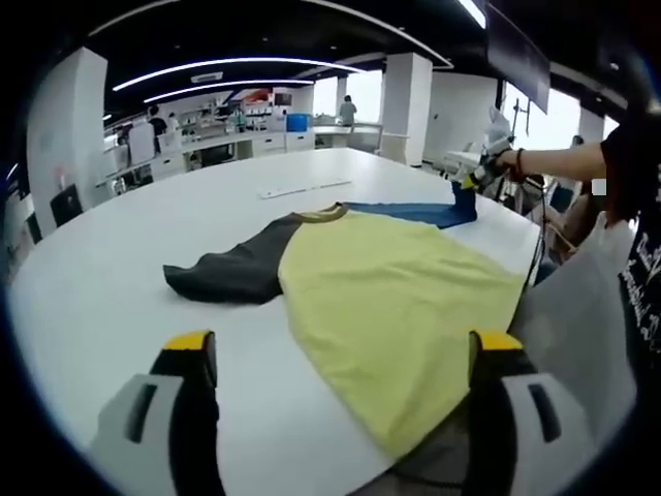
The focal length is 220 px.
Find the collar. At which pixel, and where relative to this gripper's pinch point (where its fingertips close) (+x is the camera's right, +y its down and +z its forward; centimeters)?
(328,211), offset (-2.2, -12.1, 35.2)

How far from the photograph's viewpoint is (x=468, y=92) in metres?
3.33

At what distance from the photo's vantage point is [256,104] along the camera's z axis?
485.9 centimetres

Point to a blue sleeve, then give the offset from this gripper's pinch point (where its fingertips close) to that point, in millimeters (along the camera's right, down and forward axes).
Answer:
[412,211], offset (177, -128, 376)

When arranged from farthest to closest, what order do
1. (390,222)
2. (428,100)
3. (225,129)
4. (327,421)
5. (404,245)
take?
(428,100) > (225,129) > (390,222) > (404,245) > (327,421)

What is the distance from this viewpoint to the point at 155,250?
0.33 m

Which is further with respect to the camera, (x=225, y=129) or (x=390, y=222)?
(x=225, y=129)

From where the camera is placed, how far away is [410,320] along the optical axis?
0.795 feet

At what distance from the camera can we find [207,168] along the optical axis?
874 mm

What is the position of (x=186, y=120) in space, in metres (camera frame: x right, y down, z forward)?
(-4.106, -3.290, 4.049)

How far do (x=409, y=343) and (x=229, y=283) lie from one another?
0.23m

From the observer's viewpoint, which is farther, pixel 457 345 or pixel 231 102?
pixel 231 102

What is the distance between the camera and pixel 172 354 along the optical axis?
65 mm

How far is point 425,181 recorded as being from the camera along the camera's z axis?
77.7 centimetres

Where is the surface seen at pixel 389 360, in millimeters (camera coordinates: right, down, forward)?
(51, 120, 198)

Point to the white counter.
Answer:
(102, 279)

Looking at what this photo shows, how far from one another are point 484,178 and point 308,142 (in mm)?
2461

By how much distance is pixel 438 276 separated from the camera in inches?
12.27

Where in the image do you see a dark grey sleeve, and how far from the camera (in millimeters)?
[233, 271], 274 millimeters

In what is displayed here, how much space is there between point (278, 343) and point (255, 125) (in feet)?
18.05

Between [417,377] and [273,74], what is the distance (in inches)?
297.44
